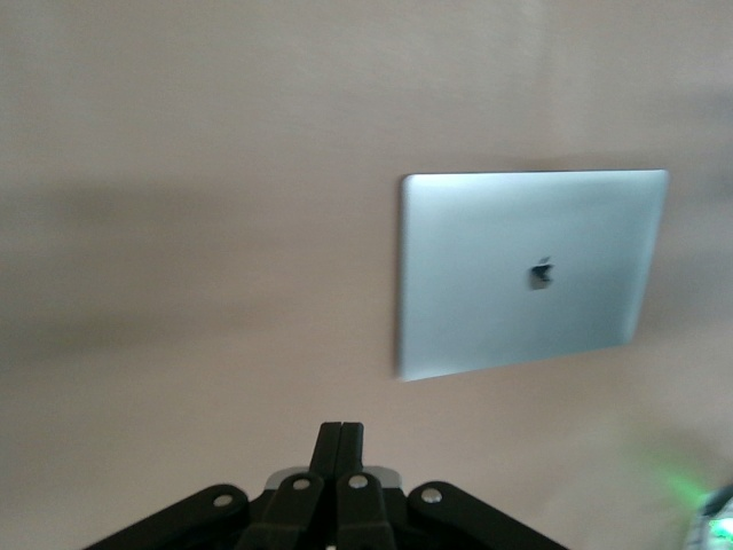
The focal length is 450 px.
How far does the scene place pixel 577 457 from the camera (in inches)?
23.74

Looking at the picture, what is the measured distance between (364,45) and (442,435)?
415mm

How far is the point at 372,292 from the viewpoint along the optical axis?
43.3 centimetres

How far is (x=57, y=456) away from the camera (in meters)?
0.392

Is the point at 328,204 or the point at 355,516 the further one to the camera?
the point at 328,204

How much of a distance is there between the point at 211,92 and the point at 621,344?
0.538 m

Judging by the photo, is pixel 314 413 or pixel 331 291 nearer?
pixel 331 291

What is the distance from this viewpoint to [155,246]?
36.1 centimetres

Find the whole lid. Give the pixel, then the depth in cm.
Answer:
[529,273], 47.4 cm

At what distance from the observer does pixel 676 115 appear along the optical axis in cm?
47.0

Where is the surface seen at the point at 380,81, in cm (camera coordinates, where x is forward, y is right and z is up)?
(37.1, 0.9, 16.6)

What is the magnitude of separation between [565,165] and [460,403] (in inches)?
11.13

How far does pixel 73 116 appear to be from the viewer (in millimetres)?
316

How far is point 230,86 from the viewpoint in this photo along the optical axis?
0.339 metres

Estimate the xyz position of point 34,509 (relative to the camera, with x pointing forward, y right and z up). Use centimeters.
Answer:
(40.1, -30.5, -20.8)

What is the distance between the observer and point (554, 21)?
39.8 cm

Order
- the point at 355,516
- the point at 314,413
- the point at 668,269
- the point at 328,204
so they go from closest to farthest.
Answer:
the point at 355,516 → the point at 328,204 → the point at 314,413 → the point at 668,269

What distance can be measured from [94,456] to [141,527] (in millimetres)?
378
